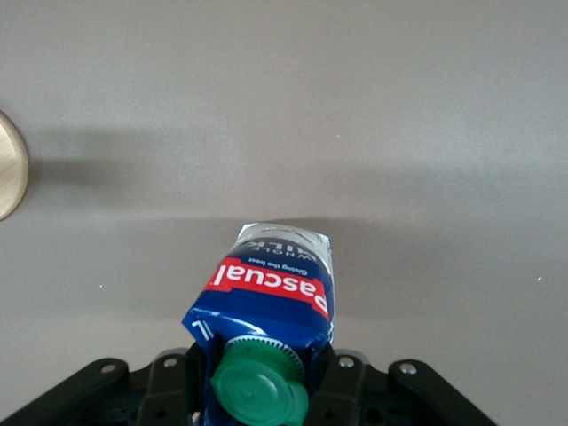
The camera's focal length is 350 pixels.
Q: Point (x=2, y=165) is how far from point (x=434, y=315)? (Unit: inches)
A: About 17.5 in apart.
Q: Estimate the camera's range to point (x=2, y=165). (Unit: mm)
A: The camera is 314 mm from point (x=2, y=165).
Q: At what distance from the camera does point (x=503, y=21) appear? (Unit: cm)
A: Maybe 31.4 cm.
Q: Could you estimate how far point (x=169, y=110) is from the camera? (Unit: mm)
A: 318 mm, roughly.
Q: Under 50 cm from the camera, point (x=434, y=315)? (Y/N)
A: Y.
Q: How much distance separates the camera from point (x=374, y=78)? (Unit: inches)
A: About 12.5 in.
